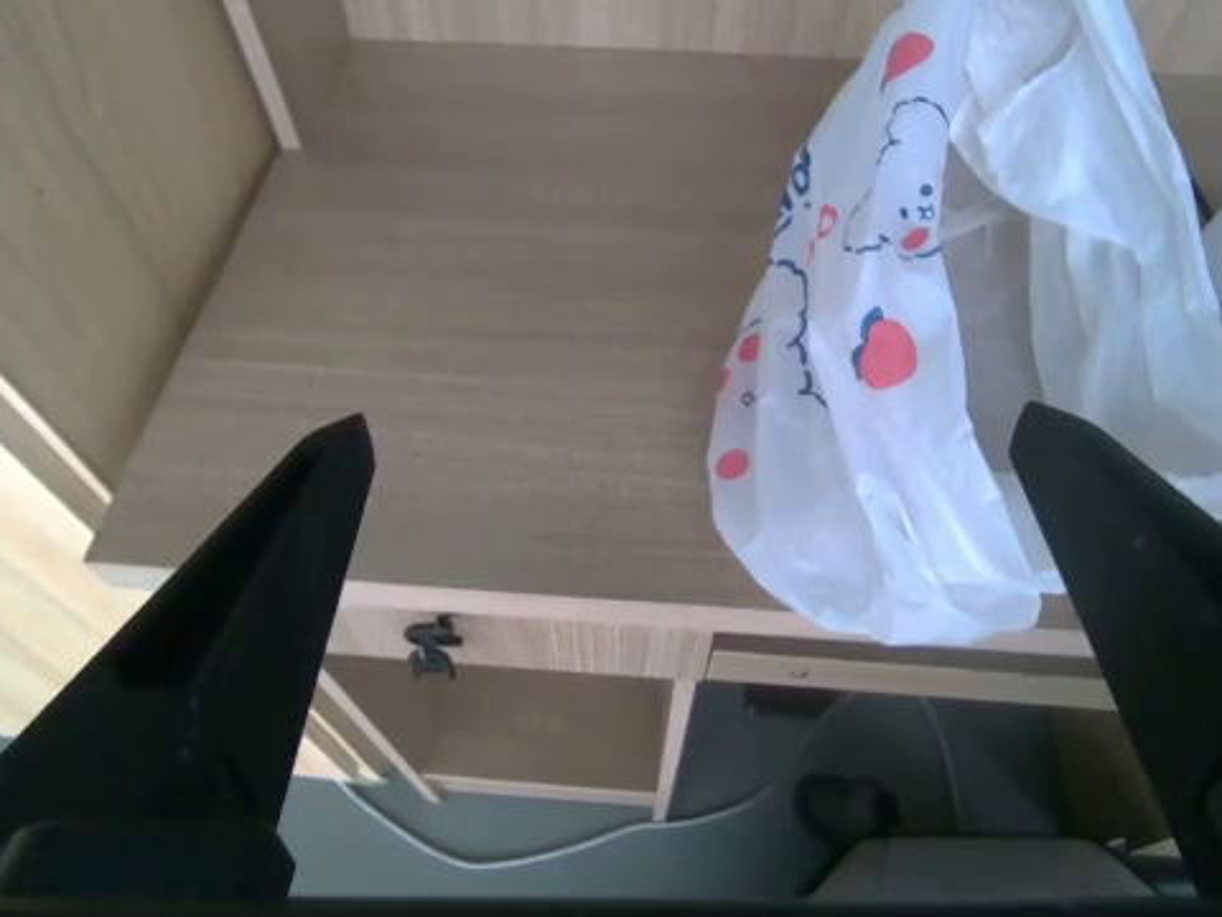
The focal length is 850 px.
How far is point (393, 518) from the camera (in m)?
0.438
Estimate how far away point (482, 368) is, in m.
0.493
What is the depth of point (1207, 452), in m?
0.393
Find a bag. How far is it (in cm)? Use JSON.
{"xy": [986, 281], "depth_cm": 51.6}
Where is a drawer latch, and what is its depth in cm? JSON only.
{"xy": [434, 635], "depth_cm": 45.5}
